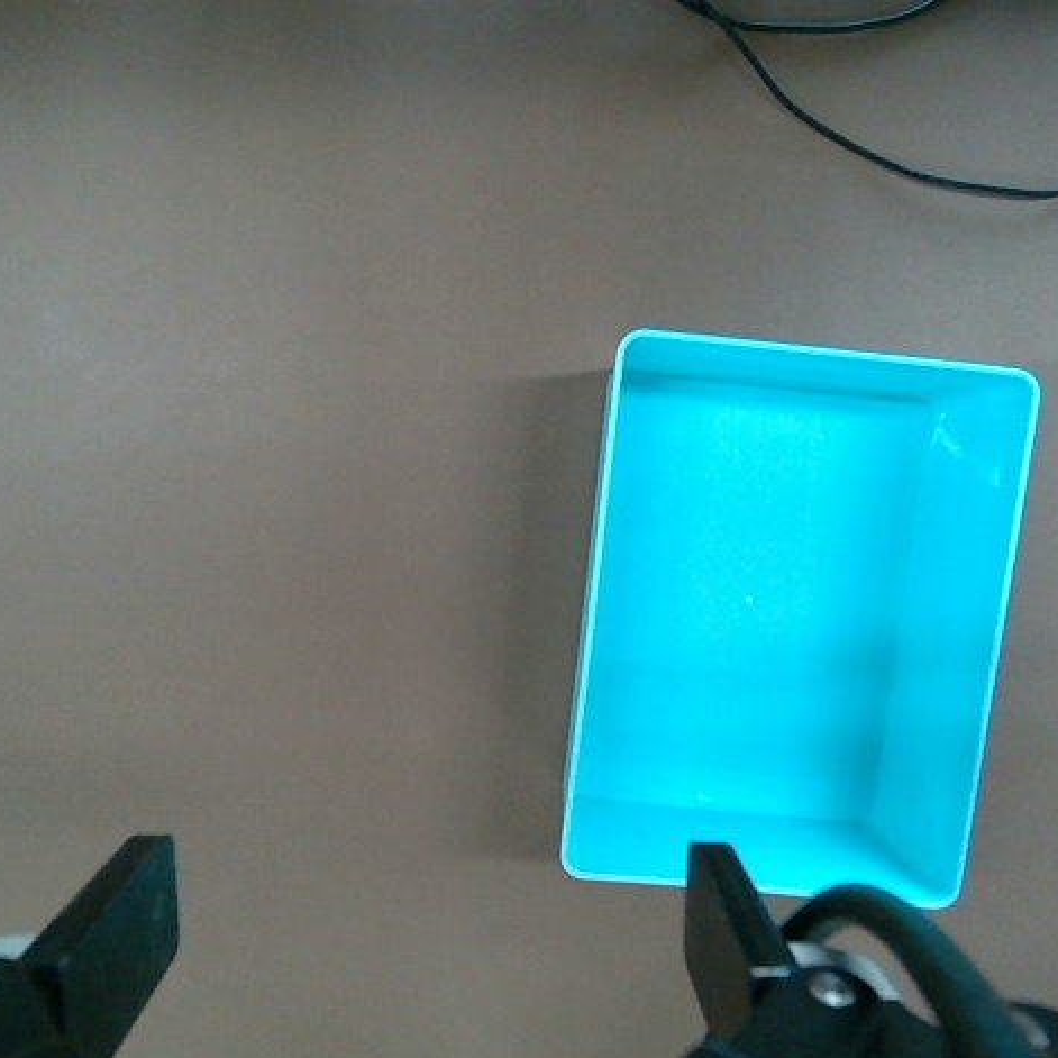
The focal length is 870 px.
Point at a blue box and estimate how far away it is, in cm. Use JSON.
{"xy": [812, 506], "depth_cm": 58.9}
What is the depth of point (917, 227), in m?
0.57
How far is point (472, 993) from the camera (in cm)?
62.4
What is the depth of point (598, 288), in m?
0.58
